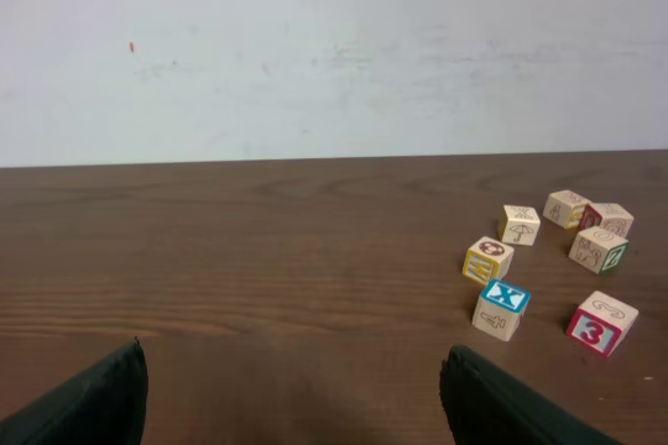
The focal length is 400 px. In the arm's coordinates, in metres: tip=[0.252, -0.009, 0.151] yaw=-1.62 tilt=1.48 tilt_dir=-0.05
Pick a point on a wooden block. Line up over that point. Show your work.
Wooden block: at (488, 257)
Going straight down, the gripper lands: below the picture
Gap right in the picture ≈ 0.165 m
Gap up in the picture ≈ 0.216 m
Picture right, in the arm's axes = (cos(yaw), sin(yaw)) = (cos(-1.62), sin(-1.62)) = (-0.049, -0.999)
Picture up, in the arm's axes = (-sin(yaw), cos(yaw)) = (0.999, -0.049)
Move = gap right × picture right + gap up × picture up = 0.165 × (-0.049, -0.999) + 0.216 × (0.999, -0.049) = (0.208, -0.175) m
New position = tip + move = (0.252, -0.009) + (0.208, -0.175) = (0.460, -0.184) m
Distance to move = √(0.208² + (-0.175)²) = 0.272 m
Lined up before the move (within 0.02 m)? 0.272 ≥ 0.02, so no
